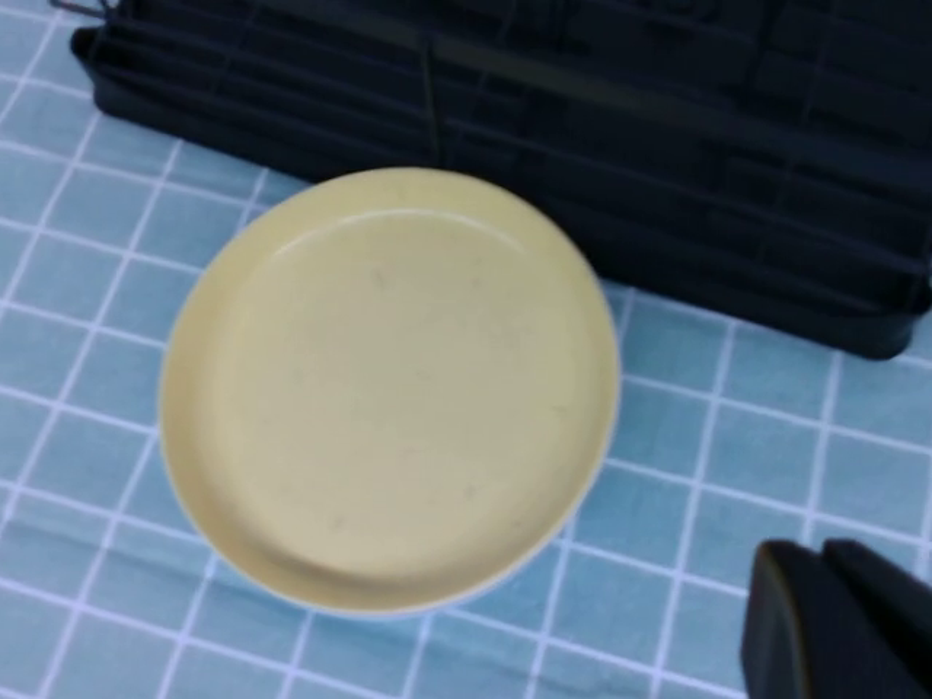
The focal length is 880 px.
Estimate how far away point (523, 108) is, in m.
0.457
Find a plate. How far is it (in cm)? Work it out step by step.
Pixel: (389, 396)
Edge pixels: (211, 541), (567, 240)
Size in the image = √((567 − 211)² + (541 − 240)²) = 466 px
Physical size ≈ 20.1 cm
Distance from the camera = focal length × physical size ÷ size in the image = 880 × 20.1 ÷ 466 = 38.0 cm
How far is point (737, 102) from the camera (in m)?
0.452
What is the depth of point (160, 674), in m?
0.389
